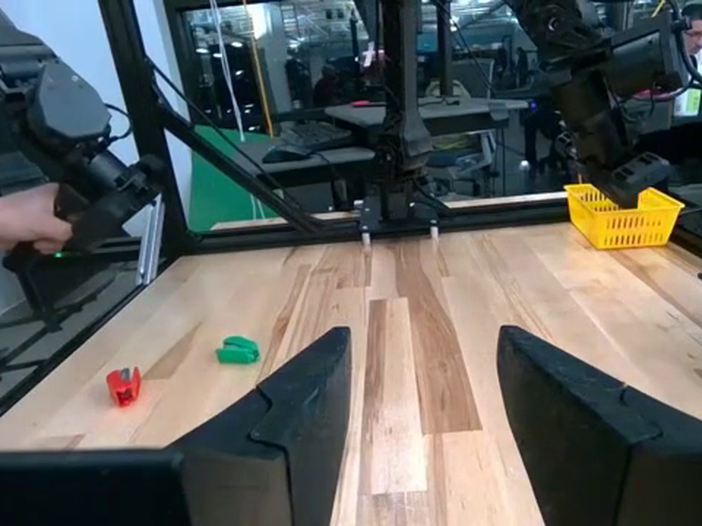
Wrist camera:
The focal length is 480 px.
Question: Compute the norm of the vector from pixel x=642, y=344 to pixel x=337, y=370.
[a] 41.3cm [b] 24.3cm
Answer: a

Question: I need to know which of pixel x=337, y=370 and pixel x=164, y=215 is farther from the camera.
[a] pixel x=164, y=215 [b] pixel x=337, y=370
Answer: a

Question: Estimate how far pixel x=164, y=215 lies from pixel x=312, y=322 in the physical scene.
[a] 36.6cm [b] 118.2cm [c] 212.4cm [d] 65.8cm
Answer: a

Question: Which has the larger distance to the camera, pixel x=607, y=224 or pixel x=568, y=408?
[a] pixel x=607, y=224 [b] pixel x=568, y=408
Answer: a

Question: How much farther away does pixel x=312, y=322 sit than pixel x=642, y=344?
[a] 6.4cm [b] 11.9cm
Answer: b

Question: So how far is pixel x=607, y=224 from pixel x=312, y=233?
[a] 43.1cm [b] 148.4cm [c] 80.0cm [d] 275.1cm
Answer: a

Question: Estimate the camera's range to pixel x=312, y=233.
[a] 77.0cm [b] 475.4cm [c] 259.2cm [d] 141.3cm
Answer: a

